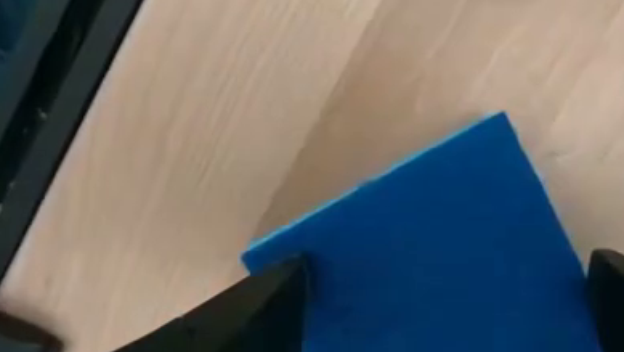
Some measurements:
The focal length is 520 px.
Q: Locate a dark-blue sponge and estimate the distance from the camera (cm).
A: <438, 277>, 9.9 cm
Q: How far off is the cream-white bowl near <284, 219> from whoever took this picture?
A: I can't tell, because I don't see any cream-white bowl.
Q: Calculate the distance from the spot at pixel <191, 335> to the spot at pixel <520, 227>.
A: Approximately 6.2 cm.
